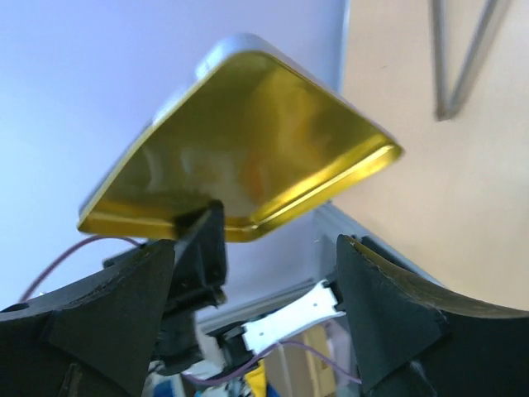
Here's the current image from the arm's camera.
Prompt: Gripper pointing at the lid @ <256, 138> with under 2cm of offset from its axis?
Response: yes

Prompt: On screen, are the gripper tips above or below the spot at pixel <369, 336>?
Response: above

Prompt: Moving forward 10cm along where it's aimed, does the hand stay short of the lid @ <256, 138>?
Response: no

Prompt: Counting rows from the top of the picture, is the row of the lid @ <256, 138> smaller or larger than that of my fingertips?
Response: smaller

